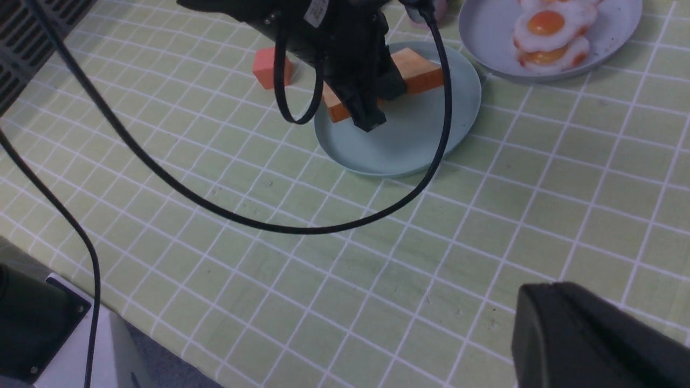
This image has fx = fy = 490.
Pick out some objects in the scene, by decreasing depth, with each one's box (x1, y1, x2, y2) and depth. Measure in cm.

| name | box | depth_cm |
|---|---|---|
| white plate | [459, 0, 643, 82] | 57.9 |
| light blue plate | [314, 41, 481, 177] | 53.0 |
| fried egg | [513, 0, 598, 52] | 52.5 |
| fried egg | [512, 37, 590, 75] | 51.5 |

